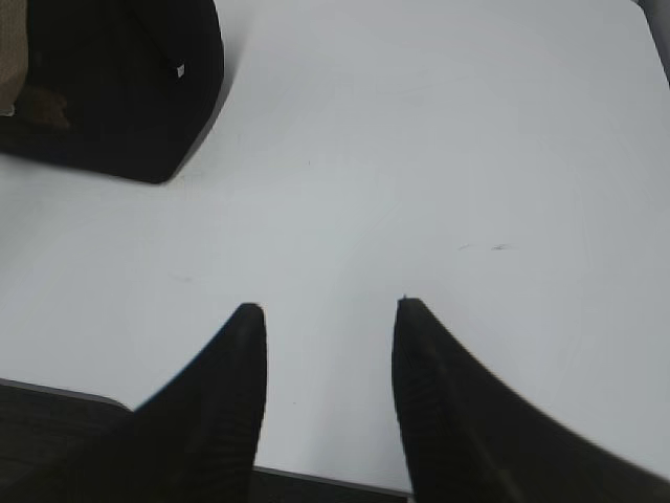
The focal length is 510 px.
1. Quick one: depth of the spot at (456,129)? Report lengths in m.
0.474
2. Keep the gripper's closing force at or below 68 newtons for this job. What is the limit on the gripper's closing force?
The closing force limit is 68 newtons.
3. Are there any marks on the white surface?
Yes, it has a few small, faint dark smudges.
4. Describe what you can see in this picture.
Two dark gripper fingers reach over a mostly bare white surface, with a black object partly in view at the top left and a dark area along the bottom edge.
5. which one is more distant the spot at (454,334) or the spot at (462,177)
spot at (462,177)
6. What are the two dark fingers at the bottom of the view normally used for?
Gripping and picking things up
